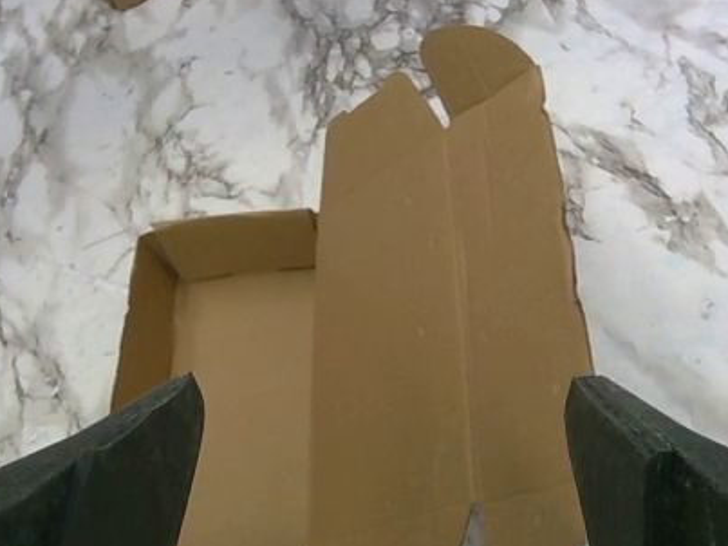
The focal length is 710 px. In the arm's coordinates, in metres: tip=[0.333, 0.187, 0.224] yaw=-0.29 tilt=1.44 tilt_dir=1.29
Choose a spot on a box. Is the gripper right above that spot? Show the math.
Box: pixel (385, 351)
Spot straight below the gripper: (424, 529)
Error right in the picture ≈ -0.016 m
Error up in the picture ≈ 0.078 m
Picture right, in the arm's axes = (cos(yaw), sin(yaw)) = (cos(-0.29), sin(-0.29)) = (0.958, -0.286)
Picture up, in the arm's axes = (-sin(yaw), cos(yaw)) = (0.286, 0.958)
Move = error right * picture right + error up * picture up = -0.016 * (0.958, -0.286) + 0.078 * (0.286, 0.958) = (0.007, 0.079) m
Goal = tip + move = (0.333, 0.187) + (0.007, 0.079) = (0.340, 0.266) m
Length of the move = sqrt(0.007^2 + 0.079^2) = 0.079 m
Lined up (within 0.02 m)? 0.079 >= 0.02, so no
